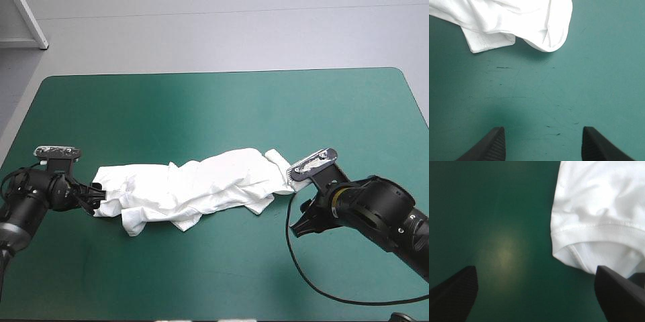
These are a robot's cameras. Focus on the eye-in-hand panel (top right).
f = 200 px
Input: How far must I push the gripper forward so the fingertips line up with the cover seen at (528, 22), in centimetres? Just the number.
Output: 22.4
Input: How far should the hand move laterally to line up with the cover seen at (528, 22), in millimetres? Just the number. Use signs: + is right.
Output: -20
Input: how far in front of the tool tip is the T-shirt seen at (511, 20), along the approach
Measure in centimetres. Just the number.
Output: 22.0
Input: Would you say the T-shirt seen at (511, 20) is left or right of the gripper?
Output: left
